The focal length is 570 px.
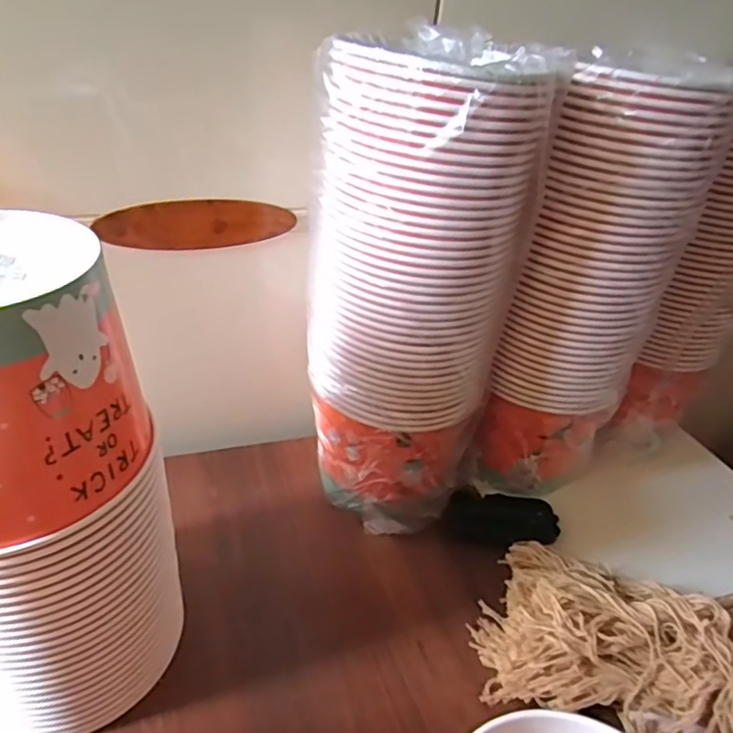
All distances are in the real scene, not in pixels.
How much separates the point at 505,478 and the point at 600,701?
0.808 feet

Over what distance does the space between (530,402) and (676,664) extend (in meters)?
0.247

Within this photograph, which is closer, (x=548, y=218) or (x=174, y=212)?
(x=548, y=218)

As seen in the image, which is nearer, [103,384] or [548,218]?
[103,384]

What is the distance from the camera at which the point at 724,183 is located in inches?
22.08

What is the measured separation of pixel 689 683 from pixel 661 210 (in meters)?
0.367

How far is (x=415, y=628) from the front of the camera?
1.687 feet

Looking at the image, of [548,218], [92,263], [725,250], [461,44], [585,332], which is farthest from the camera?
[725,250]

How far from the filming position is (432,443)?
548 mm

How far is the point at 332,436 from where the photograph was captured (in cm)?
57.4

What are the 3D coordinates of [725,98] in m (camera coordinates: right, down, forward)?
(0.254, -0.189, 0.406)

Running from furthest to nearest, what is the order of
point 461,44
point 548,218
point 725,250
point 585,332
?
point 725,250, point 585,332, point 548,218, point 461,44

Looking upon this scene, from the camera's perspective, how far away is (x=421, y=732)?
1.432 ft

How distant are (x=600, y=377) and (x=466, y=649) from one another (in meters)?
0.276

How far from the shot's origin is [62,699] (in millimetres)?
384

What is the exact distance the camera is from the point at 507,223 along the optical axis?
443 millimetres

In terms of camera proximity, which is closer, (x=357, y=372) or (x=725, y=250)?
(x=357, y=372)

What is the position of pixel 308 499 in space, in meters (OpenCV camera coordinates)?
(-0.064, 0.146, 0.628)

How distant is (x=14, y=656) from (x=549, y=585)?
1.315 feet

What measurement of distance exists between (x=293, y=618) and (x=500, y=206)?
15.26 inches

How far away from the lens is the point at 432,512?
60.1 cm

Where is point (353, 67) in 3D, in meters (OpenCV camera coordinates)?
(-0.009, -0.205, 0.394)

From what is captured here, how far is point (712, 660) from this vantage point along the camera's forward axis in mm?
442
